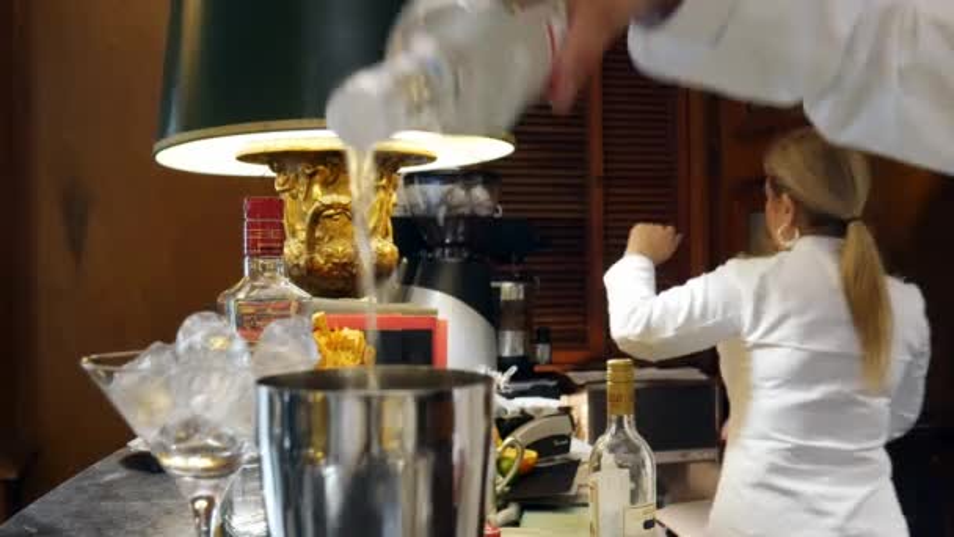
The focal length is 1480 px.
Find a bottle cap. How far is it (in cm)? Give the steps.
Pixel: (264, 226)
Endpoints: (264, 198), (264, 255)
Size in pixels = 255 - 198 = 57 px
Physical size ≈ 7.4 cm
Distance = focal length · physical size / size in pixels = 1480 · 7.4 / 57 = 192.1 cm
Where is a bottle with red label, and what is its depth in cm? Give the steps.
Pixel: (262, 273)
Endpoints: (256, 341), (269, 198)
Size in pixels = √((269 - 256)² + (341 - 198)²) = 144 px
Physical size ≈ 18.4 cm
Distance = focal length · physical size / size in pixels = 1480 · 18.4 / 144 = 189.1 cm
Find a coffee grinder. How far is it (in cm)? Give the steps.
Pixel: (457, 256)
Endpoints: (443, 171), (474, 369)
Size in pixels = √((474 - 443)² + (369 - 171)²) = 200 px
Physical size ≈ 37.9 cm
Distance = focal length · physical size / size in pixels = 1480 · 37.9 / 200 = 280.5 cm
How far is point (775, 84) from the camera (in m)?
1.743
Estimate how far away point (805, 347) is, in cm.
273.6
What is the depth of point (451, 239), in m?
2.789
